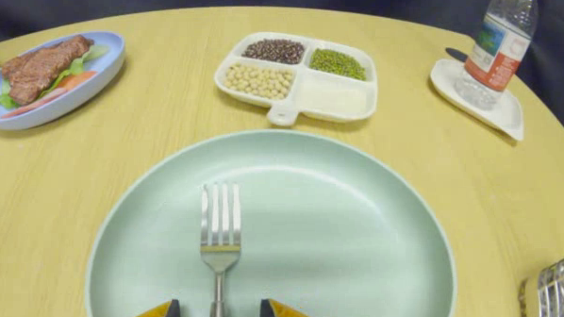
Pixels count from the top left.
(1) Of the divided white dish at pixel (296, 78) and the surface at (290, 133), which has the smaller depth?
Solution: the surface at (290, 133)
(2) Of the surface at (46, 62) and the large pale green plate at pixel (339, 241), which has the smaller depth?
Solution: the large pale green plate at pixel (339, 241)
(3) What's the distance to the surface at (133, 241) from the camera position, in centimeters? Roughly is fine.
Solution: 15 cm
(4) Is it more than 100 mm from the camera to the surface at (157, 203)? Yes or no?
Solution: yes
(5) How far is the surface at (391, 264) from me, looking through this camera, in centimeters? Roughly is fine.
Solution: 17 cm
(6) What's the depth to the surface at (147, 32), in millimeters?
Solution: 403 mm
